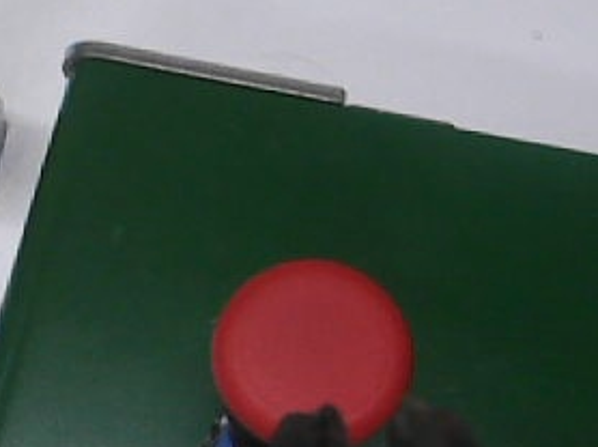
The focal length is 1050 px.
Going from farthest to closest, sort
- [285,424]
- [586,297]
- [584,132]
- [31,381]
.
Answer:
[584,132]
[586,297]
[31,381]
[285,424]

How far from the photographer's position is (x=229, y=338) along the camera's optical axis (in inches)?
8.44

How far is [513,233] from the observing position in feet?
0.972

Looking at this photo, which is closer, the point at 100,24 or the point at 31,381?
the point at 31,381

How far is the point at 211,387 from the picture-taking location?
0.272 meters

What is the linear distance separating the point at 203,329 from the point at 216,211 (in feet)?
0.111

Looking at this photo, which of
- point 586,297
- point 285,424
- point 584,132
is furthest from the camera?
point 584,132

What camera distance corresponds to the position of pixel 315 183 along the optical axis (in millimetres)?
297

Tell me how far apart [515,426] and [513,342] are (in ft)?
0.076

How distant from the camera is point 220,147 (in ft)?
0.981

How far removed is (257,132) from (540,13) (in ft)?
0.528

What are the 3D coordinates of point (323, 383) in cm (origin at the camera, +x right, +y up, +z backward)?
(0.5, -3.2, -21.1)

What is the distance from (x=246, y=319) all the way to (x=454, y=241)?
0.319 ft

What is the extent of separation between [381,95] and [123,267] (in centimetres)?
14.4

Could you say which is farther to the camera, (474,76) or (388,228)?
(474,76)

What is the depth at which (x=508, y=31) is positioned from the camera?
1.327ft

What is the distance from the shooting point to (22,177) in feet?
1.204

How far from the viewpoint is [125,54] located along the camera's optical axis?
12.05 inches

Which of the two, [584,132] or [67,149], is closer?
[67,149]

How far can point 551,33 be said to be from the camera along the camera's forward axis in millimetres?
405

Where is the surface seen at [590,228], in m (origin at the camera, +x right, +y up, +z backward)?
(0.084, -0.002, -0.299)

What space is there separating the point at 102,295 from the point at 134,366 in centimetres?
2.1

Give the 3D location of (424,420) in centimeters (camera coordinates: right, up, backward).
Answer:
(1.3, -2.1, -11.2)
